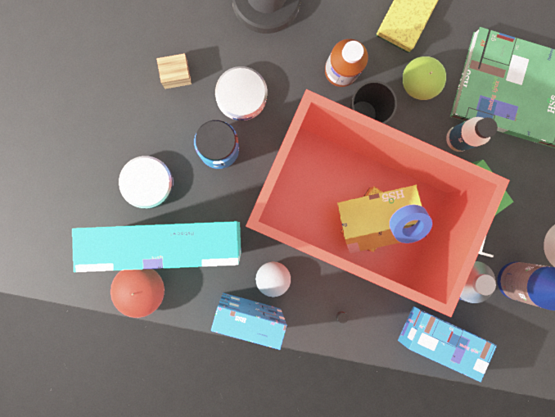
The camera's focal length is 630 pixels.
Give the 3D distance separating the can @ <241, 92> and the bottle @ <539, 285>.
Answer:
approximately 54.4 cm
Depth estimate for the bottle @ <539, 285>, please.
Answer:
approximately 93.2 cm
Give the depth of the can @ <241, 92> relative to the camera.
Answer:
approximately 102.6 cm
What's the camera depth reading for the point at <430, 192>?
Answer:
approximately 106.9 cm
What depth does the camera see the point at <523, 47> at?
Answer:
approximately 105.6 cm
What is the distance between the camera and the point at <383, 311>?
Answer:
approximately 106.4 cm
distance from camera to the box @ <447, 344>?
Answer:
approximately 99.3 cm
